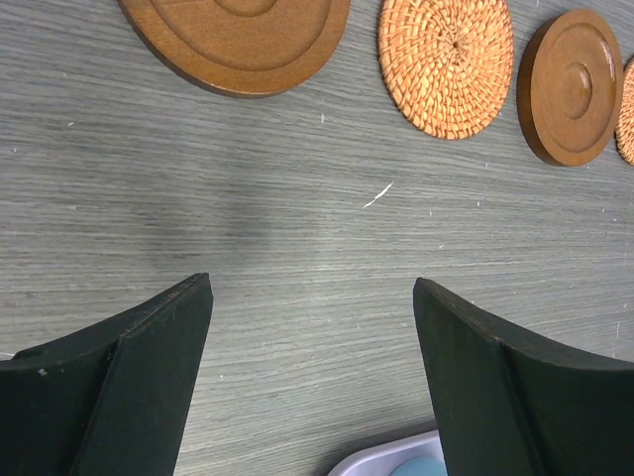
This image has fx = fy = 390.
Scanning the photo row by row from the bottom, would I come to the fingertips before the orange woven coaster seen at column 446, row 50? yes
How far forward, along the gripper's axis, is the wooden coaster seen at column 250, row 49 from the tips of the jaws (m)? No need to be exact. 0.10 m
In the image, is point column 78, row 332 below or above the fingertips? below
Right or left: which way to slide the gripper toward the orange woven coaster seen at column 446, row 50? right
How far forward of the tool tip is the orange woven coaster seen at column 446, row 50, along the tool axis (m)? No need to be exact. 0.15 m
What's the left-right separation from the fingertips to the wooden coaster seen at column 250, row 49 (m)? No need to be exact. left 0.03 m
